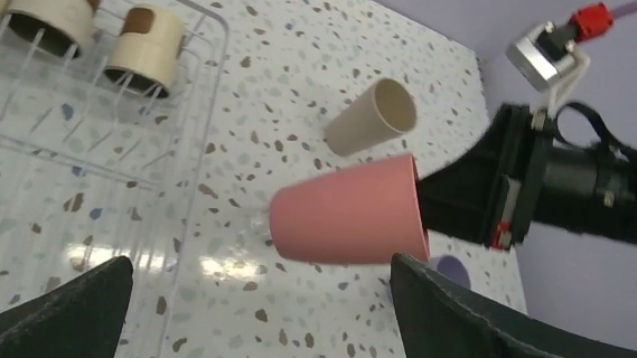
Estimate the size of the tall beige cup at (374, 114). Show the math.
Real span: about 14.2 cm
Edges: (326, 139), (410, 97)
Span in pixels = sqrt((410 - 326)^2 + (139 - 97)^2) = 94 px
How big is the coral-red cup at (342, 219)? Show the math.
Real span: about 10.5 cm
Edges: (270, 231), (417, 207)
Span in pixels = sqrt((417 - 270)^2 + (231 - 207)^2) = 149 px
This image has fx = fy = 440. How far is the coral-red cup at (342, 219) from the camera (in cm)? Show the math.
Depth = focal length * real span / span in pixels = 440 * 10.5 / 149 = 31.0 cm
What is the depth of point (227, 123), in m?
0.610
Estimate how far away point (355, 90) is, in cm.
77.6
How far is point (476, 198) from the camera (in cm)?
30.9
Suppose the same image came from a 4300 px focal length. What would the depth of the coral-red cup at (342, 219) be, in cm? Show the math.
Depth = focal length * real span / span in pixels = 4300 * 10.5 / 149 = 303.0 cm
